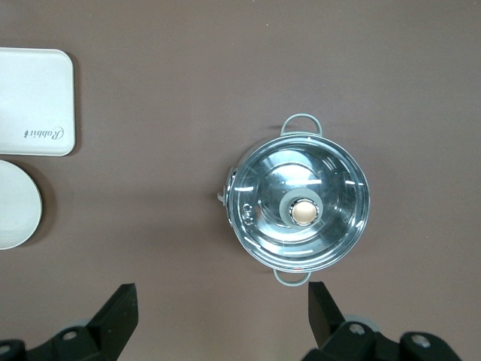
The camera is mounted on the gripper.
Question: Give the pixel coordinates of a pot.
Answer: x=298, y=212

